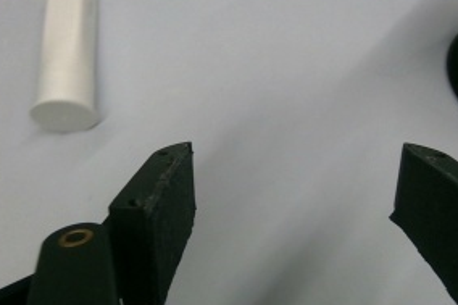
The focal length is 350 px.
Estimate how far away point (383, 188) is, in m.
0.16
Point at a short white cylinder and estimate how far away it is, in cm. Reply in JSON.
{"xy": [68, 49], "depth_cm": 17.0}
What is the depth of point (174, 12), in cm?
21.0
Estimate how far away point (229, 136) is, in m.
0.17
